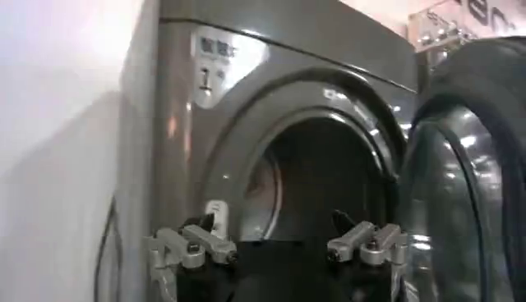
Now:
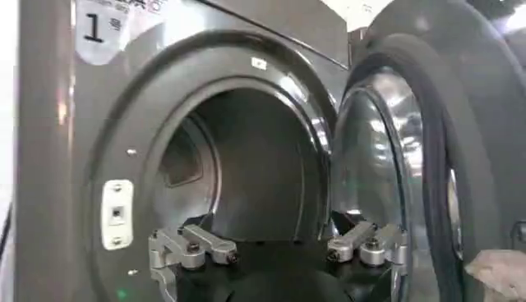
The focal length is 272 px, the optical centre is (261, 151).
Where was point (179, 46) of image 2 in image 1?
[265, 87]
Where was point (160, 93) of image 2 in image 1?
[250, 127]
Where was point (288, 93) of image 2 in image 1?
[355, 119]
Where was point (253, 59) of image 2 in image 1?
[324, 91]
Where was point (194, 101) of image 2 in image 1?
[274, 132]
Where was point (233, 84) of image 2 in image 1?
[306, 115]
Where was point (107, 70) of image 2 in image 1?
[213, 112]
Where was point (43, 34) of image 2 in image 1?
[172, 88]
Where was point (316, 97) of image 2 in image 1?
[382, 122]
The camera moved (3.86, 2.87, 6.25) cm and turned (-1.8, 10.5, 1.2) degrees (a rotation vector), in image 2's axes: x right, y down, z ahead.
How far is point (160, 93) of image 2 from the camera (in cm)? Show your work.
Match in image 1: (250, 127)
Lens distortion: small
Without the rotation = (250, 127) rotated by (1.8, -10.5, -1.2) degrees = (198, 118)
Shift in x = 198 - 160 = 38 px
Pixels from centre = 198 - 261 = -63 px
Depth = (focal length * move right - pixels from centre * move ahead) / shift = (272 * 3.86 - (-63) * 6.25) / 38 = (1049.92 - (-393.75)) / 38 = 1443.67 / 38 = 38.0 cm
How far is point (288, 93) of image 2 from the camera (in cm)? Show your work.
Match in image 1: (355, 119)
Lens distortion: small
Without the rotation = (355, 119) rotated by (1.8, -10.5, -1.2) degrees = (301, 111)
Shift in y = 111 - 93 = 18 px
Pixels from centre = 111 - 151 = -40 px
Depth = (focal length * move down - pixels from centre * move ahead) / shift = (272 * 2.87 - (-40) * 6.25) / 18 = (780.64 - (-250)) / 18 = 1030.64 / 18 = 57.3 cm
